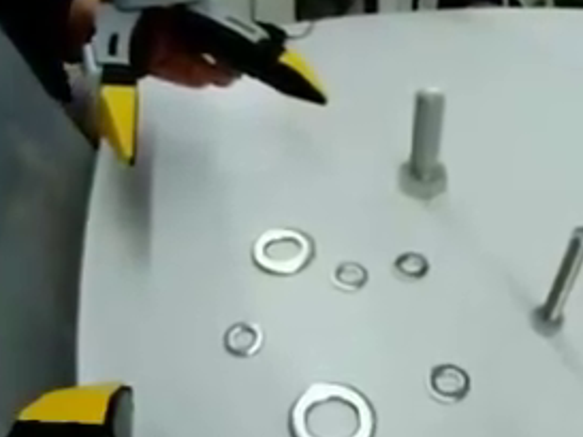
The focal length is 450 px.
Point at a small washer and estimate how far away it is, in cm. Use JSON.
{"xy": [274, 237], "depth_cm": 26.1}
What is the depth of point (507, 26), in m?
0.662
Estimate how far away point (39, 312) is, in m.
0.212
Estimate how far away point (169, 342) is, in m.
0.199
